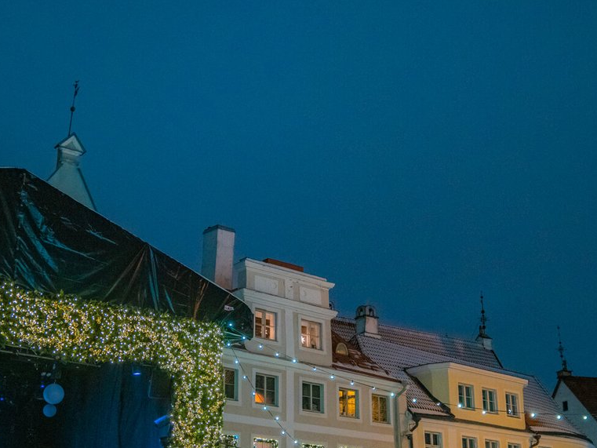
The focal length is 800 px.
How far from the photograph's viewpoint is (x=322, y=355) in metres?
27.9

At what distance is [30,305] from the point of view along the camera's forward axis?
13929 millimetres

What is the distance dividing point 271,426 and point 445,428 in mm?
8735

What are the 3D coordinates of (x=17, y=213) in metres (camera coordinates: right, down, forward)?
(-4.95, -0.18, 14.20)

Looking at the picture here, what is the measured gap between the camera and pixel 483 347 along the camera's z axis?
40355mm

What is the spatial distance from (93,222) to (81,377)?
6.64m

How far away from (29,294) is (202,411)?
3970 mm

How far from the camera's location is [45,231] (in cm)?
1439

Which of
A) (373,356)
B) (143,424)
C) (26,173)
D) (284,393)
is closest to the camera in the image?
(26,173)

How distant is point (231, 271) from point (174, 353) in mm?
9935

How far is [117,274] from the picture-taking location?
15.1m

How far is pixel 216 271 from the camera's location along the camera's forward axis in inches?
980

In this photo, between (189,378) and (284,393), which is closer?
(189,378)

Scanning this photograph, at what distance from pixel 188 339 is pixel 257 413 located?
1009 centimetres

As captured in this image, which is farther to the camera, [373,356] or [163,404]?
[373,356]

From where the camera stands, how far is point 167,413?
1520cm

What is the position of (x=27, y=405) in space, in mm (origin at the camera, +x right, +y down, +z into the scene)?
(-6940, 4655, 20440)

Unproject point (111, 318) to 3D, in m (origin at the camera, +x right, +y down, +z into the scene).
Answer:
(-3.48, 1.75, 14.83)

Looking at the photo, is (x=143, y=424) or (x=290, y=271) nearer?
(x=143, y=424)

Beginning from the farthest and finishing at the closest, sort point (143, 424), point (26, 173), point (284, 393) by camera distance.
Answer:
point (284, 393) > point (143, 424) > point (26, 173)

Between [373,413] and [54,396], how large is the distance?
51.6ft

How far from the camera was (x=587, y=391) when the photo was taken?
4296 centimetres

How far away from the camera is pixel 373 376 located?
28.8 metres
